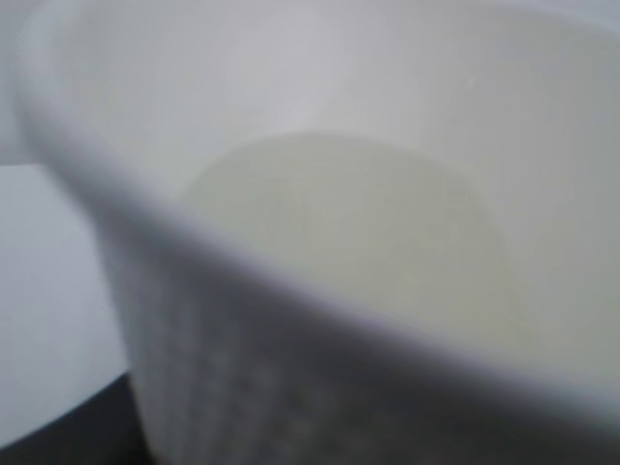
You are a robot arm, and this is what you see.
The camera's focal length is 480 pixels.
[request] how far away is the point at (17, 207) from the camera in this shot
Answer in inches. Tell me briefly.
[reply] From where the picture was taken, the point at (17, 207) is about 11 in away.
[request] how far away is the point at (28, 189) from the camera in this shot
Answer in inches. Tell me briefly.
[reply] From where the picture was taken, the point at (28, 189) is about 11 in away.
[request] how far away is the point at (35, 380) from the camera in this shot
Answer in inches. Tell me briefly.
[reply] From where the picture was taken, the point at (35, 380) is about 7 in away.
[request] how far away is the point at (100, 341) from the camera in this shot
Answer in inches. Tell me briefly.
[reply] From where the picture was taken, the point at (100, 341) is about 8 in away.
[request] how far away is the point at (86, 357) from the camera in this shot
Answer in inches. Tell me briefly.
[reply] From where the picture was taken, the point at (86, 357) is about 8 in away.
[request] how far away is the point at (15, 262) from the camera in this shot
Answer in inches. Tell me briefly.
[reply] From where the picture was taken, the point at (15, 262) is about 9 in away.
